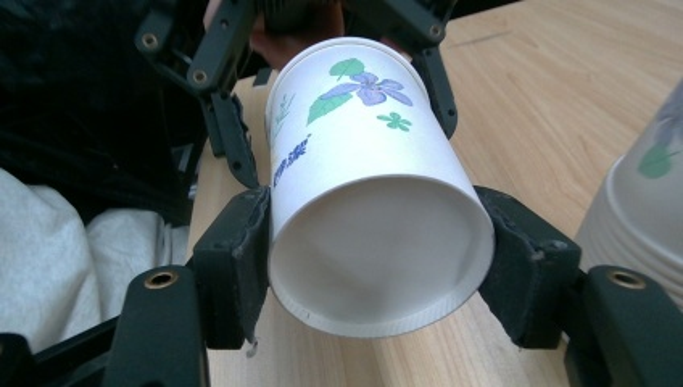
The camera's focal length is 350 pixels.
Checking: how far is the spot at <521, 134> from my camera right now?
(A) 0.556 metres
(B) 0.313 metres
=> B
Is the held cup seen at <643, 210> more remote from the camera than the spot at <416, 33>?
(A) No
(B) Yes
=> A
What's the range from the camera to the spot at <331, 207>?
(A) 0.073 metres
(B) 0.037 metres
=> A
Is the separation between the spot at <350, 350> and the camera under 0.1 metres?
(A) No
(B) Yes
=> A
So how far away from us is the spot at <554, 55> in this picture?
(A) 0.191 metres
(B) 0.385 metres
=> B
the spot at <24, 318> further than 0.3 metres from cam
(A) Yes
(B) No
=> B
